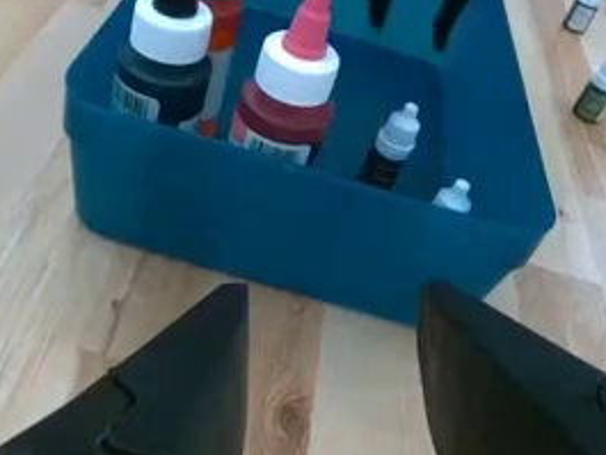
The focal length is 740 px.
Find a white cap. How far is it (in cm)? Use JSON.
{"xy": [168, 37], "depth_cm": 25.3}
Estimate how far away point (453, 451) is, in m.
0.089
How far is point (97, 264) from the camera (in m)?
0.293
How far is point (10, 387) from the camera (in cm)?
24.4
